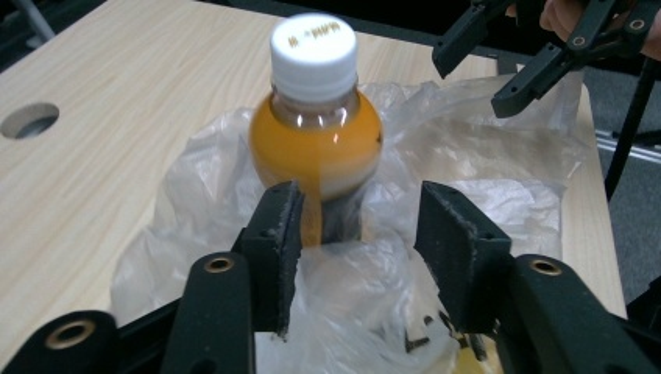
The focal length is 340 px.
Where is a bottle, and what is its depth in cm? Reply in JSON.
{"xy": [315, 123], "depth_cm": 12.5}
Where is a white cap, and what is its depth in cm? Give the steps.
Position in the image: (312, 38)
Endpoints: (272, 57), (356, 57)
Span in pixels = 356 - 272 = 84 px
True span ~ 2.8 cm
Distance = focal length * true span / span in pixels = 340 * 2.8 / 84 = 11.3 cm
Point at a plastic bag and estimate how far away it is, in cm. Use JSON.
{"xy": [509, 159], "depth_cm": 30.0}
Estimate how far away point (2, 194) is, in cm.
27.3
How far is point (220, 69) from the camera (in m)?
0.367
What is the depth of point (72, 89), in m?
0.347
